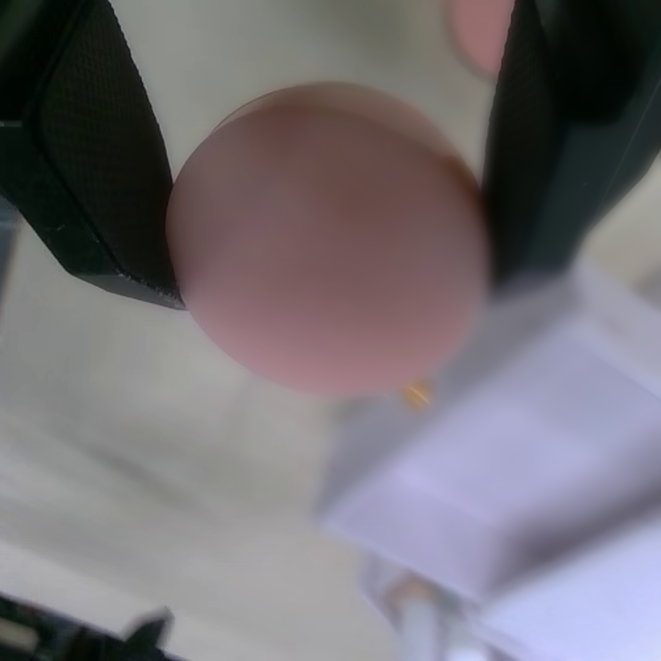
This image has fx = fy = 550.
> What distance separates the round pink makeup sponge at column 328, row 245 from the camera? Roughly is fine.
83 mm
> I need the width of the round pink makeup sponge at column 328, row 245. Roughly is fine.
51 mm
